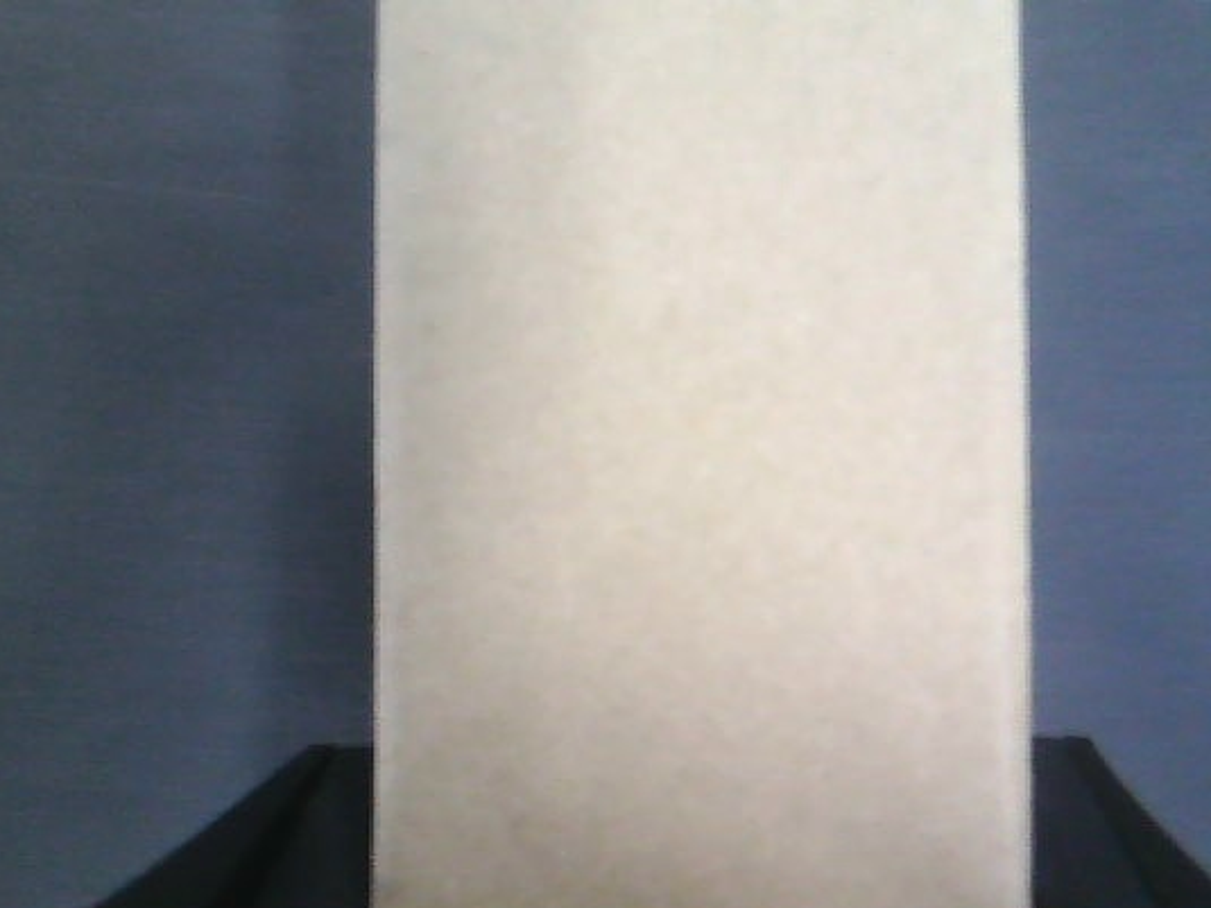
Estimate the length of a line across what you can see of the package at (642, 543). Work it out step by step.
True size ≈ 5.3 cm
Edges: (376, 543), (1028, 543)
Apparent size = 1028 − 376 = 652 px
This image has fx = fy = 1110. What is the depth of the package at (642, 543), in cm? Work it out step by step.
Depth = focal length × true size / apparent size = 1110 × 5.3 / 652 = 9.0 cm
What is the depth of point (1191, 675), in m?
0.286
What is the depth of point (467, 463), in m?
0.092
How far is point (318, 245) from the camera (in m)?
0.276
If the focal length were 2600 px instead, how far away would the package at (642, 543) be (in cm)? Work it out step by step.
Depth = focal length × true size / apparent size = 2600 × 5.3 / 652 = 21.1 cm
